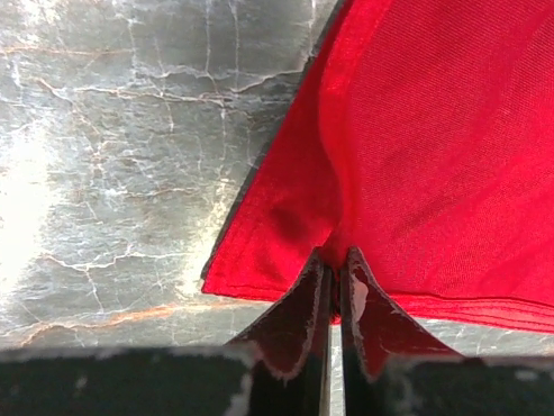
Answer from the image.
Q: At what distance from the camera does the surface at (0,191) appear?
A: 12.7 cm
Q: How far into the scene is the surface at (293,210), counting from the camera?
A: 14.3 cm
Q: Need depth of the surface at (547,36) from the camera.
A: 11.0 cm
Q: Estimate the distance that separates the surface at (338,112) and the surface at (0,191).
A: 8.4 cm
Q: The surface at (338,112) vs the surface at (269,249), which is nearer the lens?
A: the surface at (338,112)
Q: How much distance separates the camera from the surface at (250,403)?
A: 3.5 cm
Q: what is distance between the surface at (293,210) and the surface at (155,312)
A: 6.4 cm
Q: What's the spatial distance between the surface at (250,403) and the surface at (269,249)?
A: 11.9 cm
